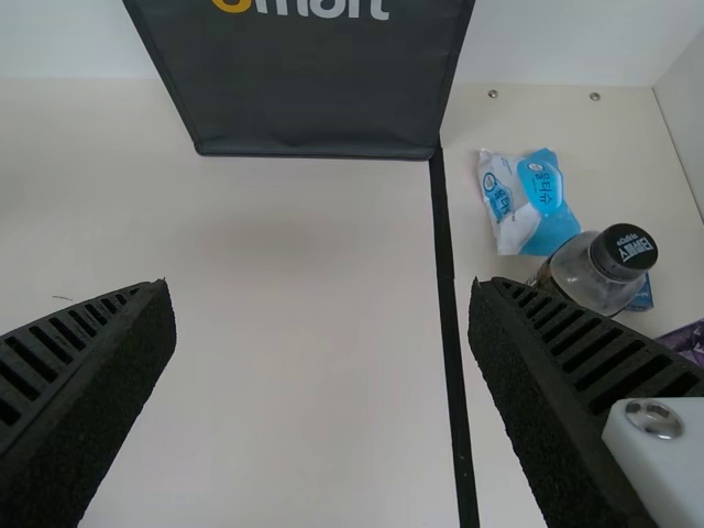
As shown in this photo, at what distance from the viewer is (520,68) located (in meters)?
0.575

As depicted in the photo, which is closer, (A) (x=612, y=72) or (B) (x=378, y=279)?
(B) (x=378, y=279)

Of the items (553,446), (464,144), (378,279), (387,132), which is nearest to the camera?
(553,446)

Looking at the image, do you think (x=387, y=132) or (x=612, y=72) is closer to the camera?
(x=387, y=132)

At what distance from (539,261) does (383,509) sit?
0.303m

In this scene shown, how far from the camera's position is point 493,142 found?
55.3cm

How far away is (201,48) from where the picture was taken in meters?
0.407

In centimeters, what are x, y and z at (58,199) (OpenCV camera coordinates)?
(-34.9, -7.6, 50.8)

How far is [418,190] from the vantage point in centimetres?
52.0

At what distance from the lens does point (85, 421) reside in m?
0.073

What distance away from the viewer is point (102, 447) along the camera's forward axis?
78 mm

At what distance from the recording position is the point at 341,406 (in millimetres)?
416

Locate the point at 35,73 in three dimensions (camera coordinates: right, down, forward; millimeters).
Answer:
(-431, -259, 581)

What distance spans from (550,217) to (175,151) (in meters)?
0.447

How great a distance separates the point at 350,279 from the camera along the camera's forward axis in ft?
1.546

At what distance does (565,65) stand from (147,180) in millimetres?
558

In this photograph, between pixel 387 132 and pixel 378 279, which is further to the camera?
pixel 387 132

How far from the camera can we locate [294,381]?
0.425 m

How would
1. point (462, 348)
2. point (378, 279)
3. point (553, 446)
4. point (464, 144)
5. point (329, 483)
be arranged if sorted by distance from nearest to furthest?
point (553, 446), point (329, 483), point (462, 348), point (378, 279), point (464, 144)

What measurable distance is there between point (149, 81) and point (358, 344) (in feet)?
1.514

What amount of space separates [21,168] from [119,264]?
19.7 centimetres

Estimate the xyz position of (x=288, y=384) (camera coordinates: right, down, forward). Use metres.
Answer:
(-0.063, 0.119, 0.423)

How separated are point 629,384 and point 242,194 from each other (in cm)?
48.8
